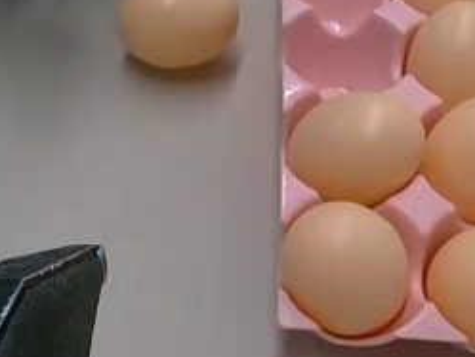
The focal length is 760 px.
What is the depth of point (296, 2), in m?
0.299
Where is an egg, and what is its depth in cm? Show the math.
Position in the image: (346, 272)
Opposite edges: (298, 219), (395, 316)
Span in the image = sqrt((395 - 298)^2 + (316 - 219)^2) = 137 px
Physical span: about 4.2 cm
Depth = focal length * physical span / span in the image = 760 * 4.2 / 137 = 23.3 cm
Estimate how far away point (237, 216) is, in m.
0.279
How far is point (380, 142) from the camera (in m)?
0.250
